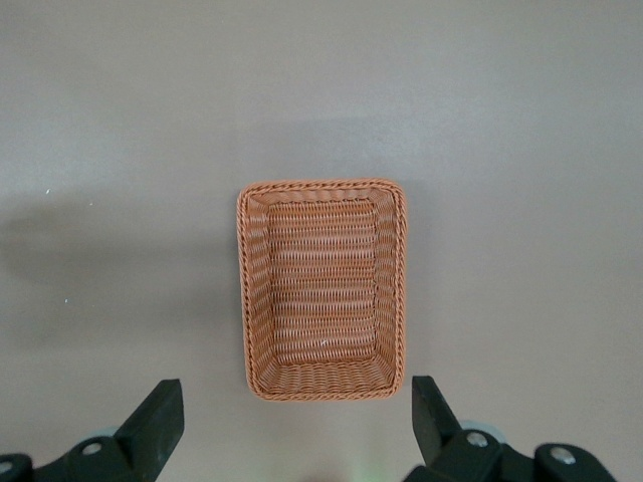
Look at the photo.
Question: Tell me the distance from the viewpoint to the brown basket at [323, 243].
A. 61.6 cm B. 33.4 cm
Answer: A

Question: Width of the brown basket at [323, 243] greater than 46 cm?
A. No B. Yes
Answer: A

